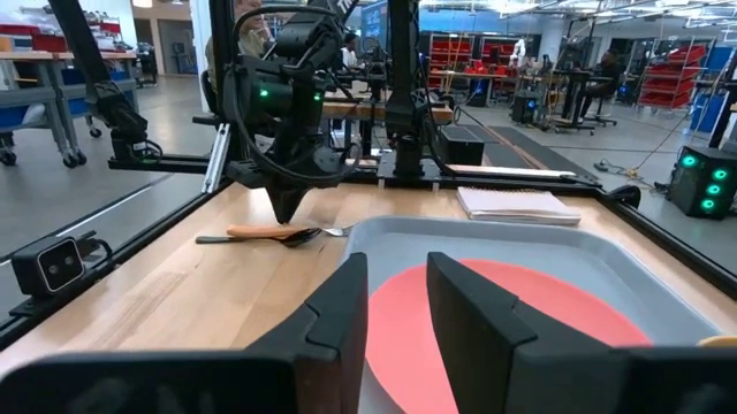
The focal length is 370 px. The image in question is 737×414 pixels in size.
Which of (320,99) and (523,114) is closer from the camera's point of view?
(320,99)

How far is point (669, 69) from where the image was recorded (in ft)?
15.138

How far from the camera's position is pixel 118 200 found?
2951 millimetres

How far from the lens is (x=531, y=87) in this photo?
5182mm

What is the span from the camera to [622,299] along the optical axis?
413 millimetres

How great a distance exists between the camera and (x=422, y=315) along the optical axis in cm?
35.9

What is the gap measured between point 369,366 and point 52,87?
14.238ft

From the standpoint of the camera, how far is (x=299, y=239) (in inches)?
20.75

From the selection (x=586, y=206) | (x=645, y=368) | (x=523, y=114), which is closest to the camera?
(x=645, y=368)

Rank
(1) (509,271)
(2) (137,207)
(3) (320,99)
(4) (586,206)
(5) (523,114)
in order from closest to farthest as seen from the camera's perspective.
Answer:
(1) (509,271) → (3) (320,99) → (4) (586,206) → (2) (137,207) → (5) (523,114)

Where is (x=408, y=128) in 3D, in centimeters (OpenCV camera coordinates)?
(7.7, -14.8, 70.0)

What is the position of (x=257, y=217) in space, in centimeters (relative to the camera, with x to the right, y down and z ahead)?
(-17.6, 1.7, 60.1)

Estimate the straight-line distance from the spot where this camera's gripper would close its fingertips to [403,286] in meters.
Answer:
0.291

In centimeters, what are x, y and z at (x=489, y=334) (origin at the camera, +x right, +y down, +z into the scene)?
(2.2, 2.3, 6.7)

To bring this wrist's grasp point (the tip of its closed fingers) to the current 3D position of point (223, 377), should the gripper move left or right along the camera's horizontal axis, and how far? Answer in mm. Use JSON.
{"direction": "left", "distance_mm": 23}

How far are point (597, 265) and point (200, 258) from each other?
51.4 cm

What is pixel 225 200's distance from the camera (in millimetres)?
668

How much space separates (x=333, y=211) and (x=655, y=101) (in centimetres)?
588.5

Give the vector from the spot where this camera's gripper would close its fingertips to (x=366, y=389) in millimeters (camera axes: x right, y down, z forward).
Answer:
(-11, 124, 182)

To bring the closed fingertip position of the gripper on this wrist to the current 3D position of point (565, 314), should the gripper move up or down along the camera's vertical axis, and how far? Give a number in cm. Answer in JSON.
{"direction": "down", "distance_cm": 8.8}

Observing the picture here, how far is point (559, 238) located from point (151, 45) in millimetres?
5908

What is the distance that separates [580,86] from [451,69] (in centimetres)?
171.7

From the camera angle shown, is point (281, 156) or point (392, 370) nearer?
point (392, 370)

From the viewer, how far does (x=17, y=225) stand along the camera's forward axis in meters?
2.484

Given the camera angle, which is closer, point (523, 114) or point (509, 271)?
point (509, 271)

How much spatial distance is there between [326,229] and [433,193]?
0.264 meters

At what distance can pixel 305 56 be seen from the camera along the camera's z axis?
0.454m
